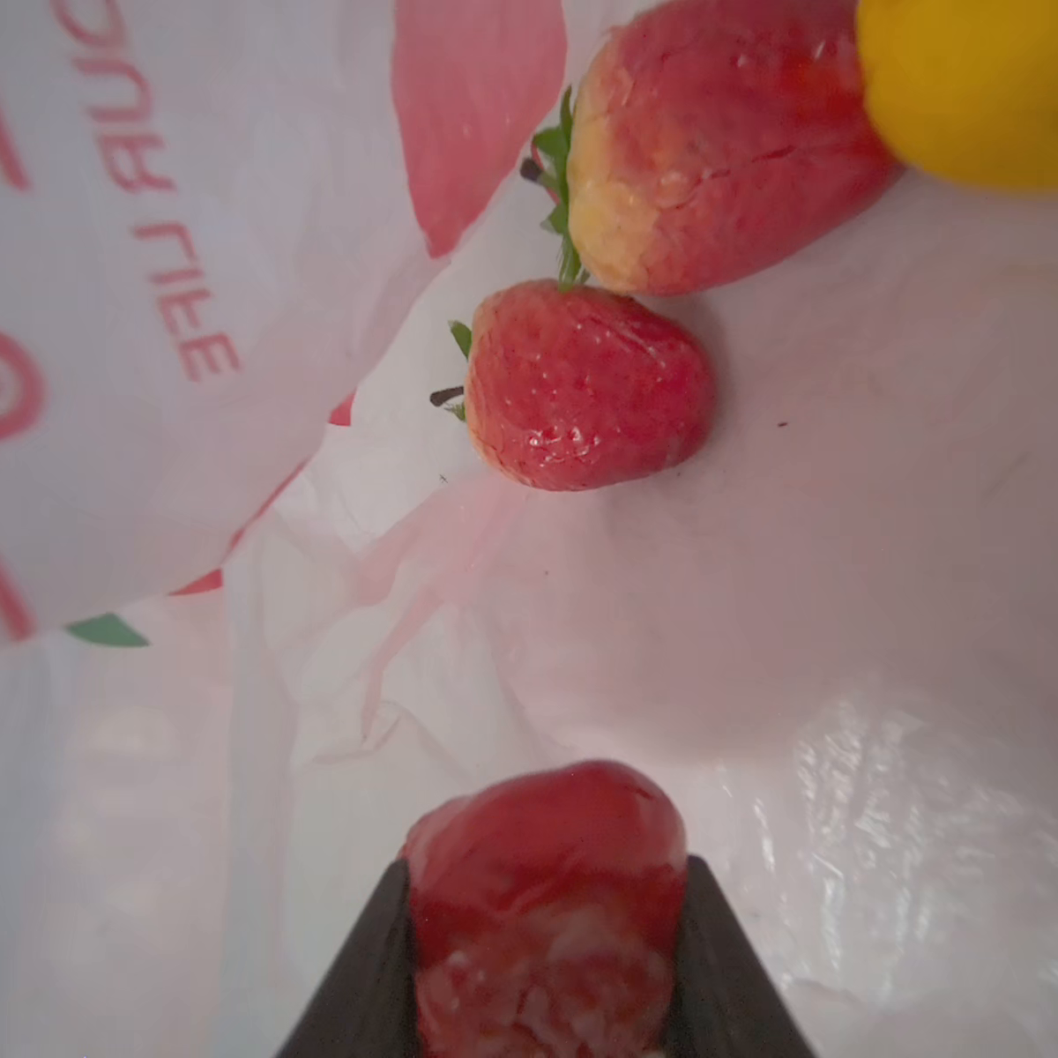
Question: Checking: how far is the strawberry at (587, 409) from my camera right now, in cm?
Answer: 13.3 centimeters from the camera.

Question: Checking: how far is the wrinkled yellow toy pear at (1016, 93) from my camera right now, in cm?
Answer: 7.7 centimeters from the camera.

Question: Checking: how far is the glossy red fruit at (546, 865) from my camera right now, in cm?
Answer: 7.2 centimeters from the camera.

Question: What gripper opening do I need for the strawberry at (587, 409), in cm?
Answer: About 5.8 centimeters, judging by the image.

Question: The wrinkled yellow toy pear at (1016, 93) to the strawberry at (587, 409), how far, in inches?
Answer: Just about 3.1 inches.

